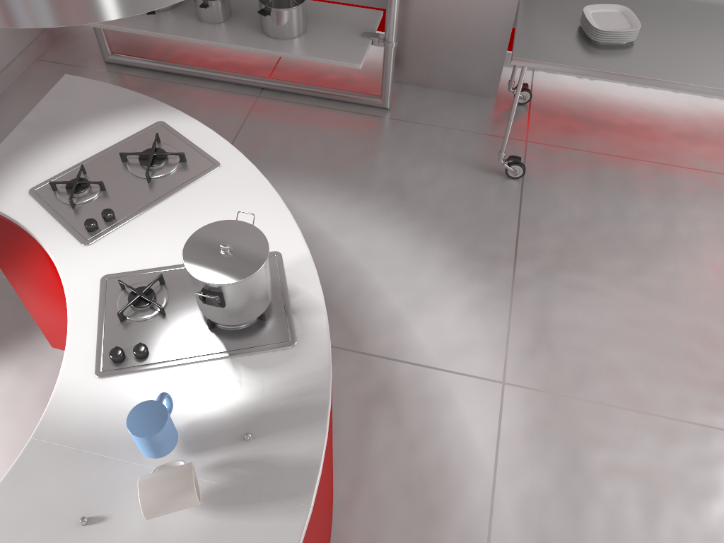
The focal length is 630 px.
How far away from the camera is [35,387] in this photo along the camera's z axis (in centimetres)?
235

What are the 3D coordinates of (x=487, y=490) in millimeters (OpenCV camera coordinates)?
(431, 752, 2154)

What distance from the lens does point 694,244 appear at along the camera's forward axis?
2.91m

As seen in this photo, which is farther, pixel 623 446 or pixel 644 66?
pixel 644 66

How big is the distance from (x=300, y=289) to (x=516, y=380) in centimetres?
120

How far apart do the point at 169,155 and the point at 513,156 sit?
1.80m

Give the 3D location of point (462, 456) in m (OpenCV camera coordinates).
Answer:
(0.36, 0.66, 2.23)

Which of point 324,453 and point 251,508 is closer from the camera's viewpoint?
point 251,508

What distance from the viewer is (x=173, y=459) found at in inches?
50.6

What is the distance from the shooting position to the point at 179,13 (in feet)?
10.8

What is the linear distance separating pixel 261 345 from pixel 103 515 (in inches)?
18.5

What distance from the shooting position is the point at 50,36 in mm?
3768

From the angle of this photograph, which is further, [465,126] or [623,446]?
[465,126]

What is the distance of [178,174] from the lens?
1815 mm

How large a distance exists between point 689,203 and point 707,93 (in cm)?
69

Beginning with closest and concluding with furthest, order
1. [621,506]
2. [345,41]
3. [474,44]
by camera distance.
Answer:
[621,506], [345,41], [474,44]

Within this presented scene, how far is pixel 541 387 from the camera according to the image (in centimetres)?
242

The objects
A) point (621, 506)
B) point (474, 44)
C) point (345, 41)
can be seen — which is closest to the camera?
point (621, 506)

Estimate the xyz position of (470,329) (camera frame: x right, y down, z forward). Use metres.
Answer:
(0.45, 0.24, 2.57)

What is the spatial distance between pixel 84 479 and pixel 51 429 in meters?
0.14

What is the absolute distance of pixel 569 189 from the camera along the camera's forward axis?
10.3 feet

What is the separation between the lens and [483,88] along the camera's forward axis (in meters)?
3.55

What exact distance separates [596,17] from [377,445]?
205 centimetres
